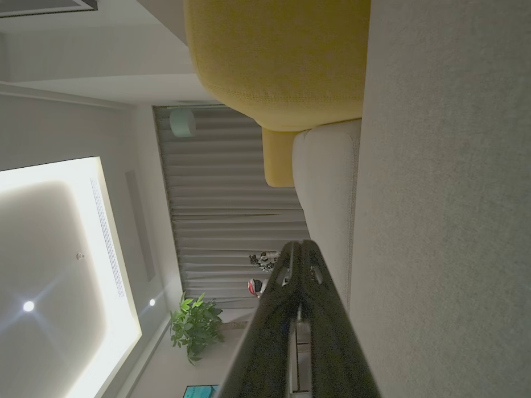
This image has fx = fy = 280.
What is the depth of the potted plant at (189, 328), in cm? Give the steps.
Actual size: about 66.5 cm
Edge pixels: (173, 341), (216, 307)
Size in the image = sqrt((216 - 173)^2 + (341 - 307)^2) = 55 px
Depth = focal length * actual size / size in the image = 280 * 66.5 / 55 = 338.5 cm
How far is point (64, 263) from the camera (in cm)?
258.4
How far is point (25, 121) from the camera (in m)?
2.037
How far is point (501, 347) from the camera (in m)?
0.152
